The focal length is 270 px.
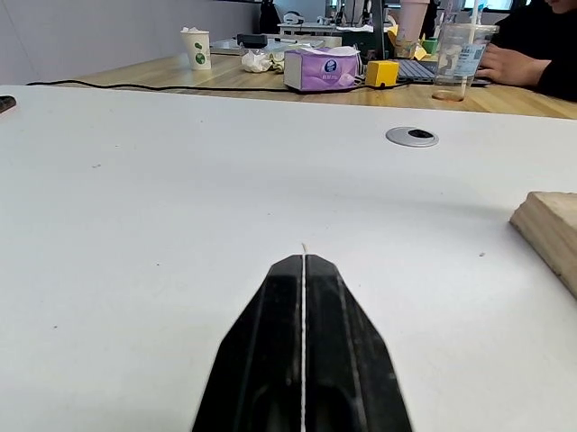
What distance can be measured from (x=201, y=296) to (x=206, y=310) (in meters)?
0.01

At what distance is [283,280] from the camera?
77 mm

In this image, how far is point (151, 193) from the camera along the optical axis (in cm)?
22.9

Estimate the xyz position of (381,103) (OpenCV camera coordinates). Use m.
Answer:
(0.156, -0.241, 0.496)

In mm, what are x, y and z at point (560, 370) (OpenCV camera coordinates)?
(119, 61, 121)

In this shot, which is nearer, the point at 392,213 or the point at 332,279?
the point at 332,279

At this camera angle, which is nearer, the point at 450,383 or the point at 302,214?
the point at 450,383

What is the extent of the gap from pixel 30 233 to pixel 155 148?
0.467ft

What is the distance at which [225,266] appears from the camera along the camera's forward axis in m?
0.17

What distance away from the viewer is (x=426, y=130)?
341mm

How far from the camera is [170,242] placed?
183 mm

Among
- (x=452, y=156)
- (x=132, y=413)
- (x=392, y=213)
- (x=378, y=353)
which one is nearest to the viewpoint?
(x=378, y=353)

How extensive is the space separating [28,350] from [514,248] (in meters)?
0.28

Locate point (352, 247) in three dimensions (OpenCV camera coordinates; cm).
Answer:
(3.8, 0.8, 18.0)

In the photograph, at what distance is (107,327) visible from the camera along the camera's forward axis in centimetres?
13.6

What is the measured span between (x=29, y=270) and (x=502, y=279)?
283mm

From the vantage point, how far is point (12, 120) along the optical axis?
357mm

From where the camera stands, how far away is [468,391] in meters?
0.12

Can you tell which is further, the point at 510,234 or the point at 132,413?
the point at 510,234

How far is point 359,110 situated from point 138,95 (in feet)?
1.14

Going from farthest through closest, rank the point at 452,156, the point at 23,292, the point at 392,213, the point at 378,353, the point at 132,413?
the point at 452,156
the point at 392,213
the point at 23,292
the point at 132,413
the point at 378,353

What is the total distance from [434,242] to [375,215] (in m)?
0.04

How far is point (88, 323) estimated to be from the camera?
5.39 inches
